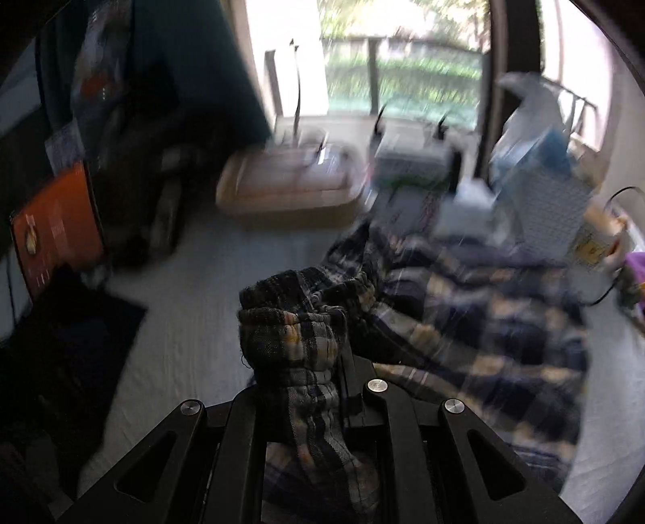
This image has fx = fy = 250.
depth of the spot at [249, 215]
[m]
0.240 m.
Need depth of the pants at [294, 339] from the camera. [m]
0.076 m.
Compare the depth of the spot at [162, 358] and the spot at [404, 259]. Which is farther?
The spot at [162, 358].
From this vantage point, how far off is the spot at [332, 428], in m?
0.070 m.
